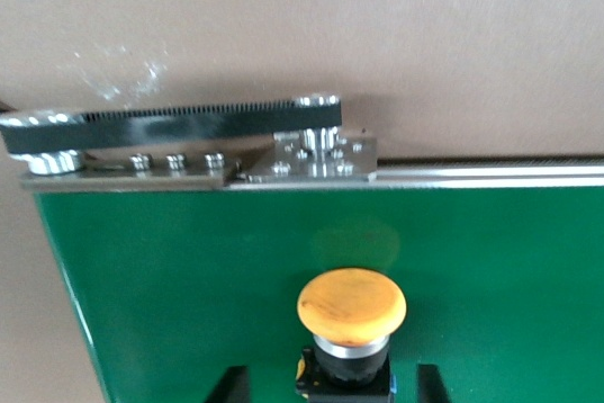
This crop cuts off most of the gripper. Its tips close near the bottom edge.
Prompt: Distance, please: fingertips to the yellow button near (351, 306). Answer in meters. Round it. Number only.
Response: 0.03

